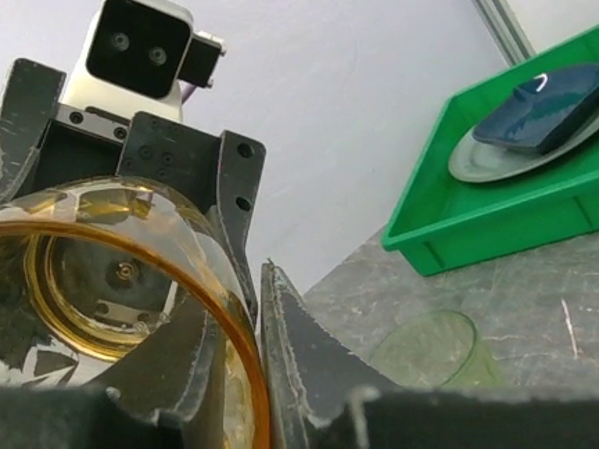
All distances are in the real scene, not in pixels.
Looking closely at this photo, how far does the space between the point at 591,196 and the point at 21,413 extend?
1.847 ft

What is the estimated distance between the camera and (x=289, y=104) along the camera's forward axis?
2.740 ft

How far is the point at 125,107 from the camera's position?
0.909ft

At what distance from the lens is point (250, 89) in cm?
81.2

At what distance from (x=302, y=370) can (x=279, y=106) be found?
2.529ft

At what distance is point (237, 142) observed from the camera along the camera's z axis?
0.264 meters

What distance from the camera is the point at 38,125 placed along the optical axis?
22.0cm

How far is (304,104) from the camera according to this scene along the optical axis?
33.21 inches

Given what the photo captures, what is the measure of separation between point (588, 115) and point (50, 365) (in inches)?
26.40

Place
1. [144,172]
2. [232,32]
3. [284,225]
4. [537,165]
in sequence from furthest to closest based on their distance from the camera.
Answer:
[284,225] → [232,32] → [537,165] → [144,172]

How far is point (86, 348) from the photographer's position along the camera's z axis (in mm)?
167

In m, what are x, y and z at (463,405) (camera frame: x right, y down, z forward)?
(0.009, 0.010, 0.035)

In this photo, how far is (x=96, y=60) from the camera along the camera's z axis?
0.269 meters

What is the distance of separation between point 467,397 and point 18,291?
0.482 feet

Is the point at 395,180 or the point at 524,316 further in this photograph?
the point at 395,180

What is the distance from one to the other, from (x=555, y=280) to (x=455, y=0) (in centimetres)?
52.7

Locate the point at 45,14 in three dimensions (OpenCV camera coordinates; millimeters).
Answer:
(-314, -259, 705)

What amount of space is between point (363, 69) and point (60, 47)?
417mm

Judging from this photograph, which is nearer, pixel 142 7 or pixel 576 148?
pixel 142 7

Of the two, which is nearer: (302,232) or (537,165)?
(537,165)

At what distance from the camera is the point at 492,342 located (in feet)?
1.700

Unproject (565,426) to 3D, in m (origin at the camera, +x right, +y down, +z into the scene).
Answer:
(0.014, 0.011, 0.034)

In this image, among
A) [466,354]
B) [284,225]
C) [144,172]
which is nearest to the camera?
[144,172]
